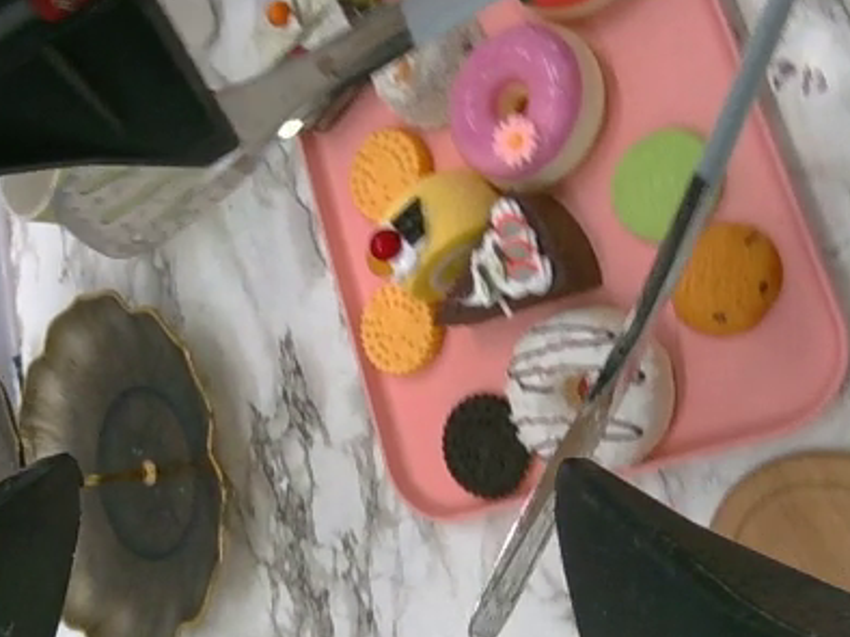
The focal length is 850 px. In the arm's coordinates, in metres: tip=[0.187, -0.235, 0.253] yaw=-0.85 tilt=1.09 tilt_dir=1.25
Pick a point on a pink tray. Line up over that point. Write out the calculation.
Pink tray: pixel (665, 46)
Going straight down, the gripper lands at: (766, 419)
Error right in the picture ≈ -0.036 m
Error up in the picture ≈ 0.150 m
Picture right, in the arm's axes = (cos(yaw), sin(yaw)) = (cos(-0.85), sin(-0.85)) = (0.660, -0.751)
Picture up, in the arm's axes = (-sin(yaw), cos(yaw)) = (0.751, 0.660)
Move = error right × picture right + error up × picture up = -0.036 × (0.660, -0.751) + 0.150 × (0.751, 0.660) = (0.089, 0.126) m
Goal = tip + move = (0.187, -0.235) + (0.089, 0.126) = (0.276, -0.109) m
Length of the move = √(0.089² + 0.126²) = 0.154 m
Already lined up (within 0.02 m)? 0.154 ≥ 0.02, so no
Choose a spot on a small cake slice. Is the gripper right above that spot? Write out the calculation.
Small cake slice: pixel (536, 258)
Going straight down, the gripper lands at: (766, 419)
Error right in the picture ≈ -0.076 m
Error up in the picture ≈ 0.064 m
Picture right, in the arm's axes = (cos(yaw), sin(yaw)) = (cos(-0.85), sin(-0.85)) = (0.660, -0.751)
Picture up, in the arm's axes = (-sin(yaw), cos(yaw)) = (0.751, 0.660)
Move = error right × picture right + error up × picture up = -0.076 × (0.660, -0.751) + 0.064 × (0.751, 0.660) = (-0.002, 0.099) m
Goal = tip + move = (0.187, -0.235) + (-0.002, 0.099) = (0.185, -0.136) m
Length of the move = √((-0.002)² + 0.099²) = 0.099 m
Lined up (within 0.02 m)? 0.099 ≥ 0.02, so no
